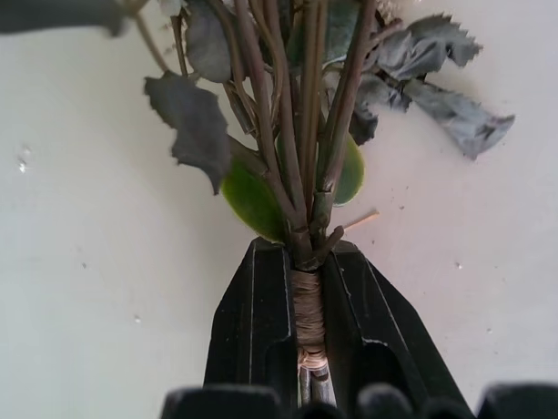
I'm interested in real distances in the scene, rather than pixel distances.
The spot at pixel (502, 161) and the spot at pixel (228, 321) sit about 0.110 m from each other.
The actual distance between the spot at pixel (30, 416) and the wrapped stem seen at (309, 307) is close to 0.115 m.
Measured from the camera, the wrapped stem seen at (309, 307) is 0.087 m away.
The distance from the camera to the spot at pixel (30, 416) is 0.125 m.
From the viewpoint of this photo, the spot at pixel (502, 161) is 0.124 m away.
